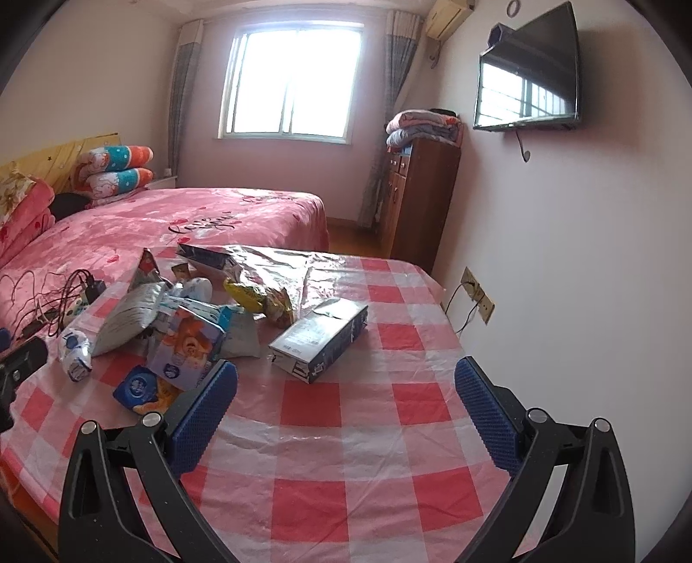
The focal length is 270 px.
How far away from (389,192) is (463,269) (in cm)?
106.8

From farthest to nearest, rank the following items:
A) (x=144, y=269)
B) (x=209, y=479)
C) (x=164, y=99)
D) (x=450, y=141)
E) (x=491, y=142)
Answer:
(x=164, y=99) → (x=450, y=141) → (x=491, y=142) → (x=144, y=269) → (x=209, y=479)

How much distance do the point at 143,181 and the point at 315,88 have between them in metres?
1.88

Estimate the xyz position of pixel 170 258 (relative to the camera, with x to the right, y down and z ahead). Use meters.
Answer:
(-0.374, -0.059, 0.471)

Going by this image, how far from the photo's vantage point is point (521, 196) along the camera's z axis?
797 mm

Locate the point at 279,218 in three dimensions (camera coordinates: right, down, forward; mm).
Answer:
(-291, -288, 1080)

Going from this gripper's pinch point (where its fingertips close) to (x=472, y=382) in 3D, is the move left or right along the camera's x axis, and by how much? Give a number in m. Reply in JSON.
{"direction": "right", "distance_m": 0.047}

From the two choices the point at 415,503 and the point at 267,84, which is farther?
the point at 267,84

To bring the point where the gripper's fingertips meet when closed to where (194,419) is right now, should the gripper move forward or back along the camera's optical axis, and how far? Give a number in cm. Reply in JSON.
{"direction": "back", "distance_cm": 6.2}

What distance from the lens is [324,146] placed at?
7.859 feet

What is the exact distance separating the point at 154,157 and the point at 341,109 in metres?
2.14

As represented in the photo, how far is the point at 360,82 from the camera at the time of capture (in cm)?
204.9

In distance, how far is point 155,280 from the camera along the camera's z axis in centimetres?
29.0

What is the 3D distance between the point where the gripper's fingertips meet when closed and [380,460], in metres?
0.14

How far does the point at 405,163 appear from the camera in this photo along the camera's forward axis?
1.53 meters

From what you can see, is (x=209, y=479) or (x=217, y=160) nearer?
(x=209, y=479)

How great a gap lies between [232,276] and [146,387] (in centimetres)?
23.1

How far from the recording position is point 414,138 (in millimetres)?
1356

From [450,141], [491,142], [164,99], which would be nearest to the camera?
[491,142]

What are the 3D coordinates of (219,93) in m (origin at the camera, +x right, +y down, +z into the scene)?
(-1.384, -2.087, 2.068)

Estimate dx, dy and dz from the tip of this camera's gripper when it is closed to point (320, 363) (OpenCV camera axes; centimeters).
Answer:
(-3.0, 4.3, 13.7)

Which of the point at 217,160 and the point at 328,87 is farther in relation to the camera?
the point at 217,160

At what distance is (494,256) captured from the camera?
3.237 ft

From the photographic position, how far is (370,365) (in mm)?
302

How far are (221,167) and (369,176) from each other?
1606 millimetres

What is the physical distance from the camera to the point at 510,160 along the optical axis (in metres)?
0.85

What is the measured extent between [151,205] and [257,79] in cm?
196.6
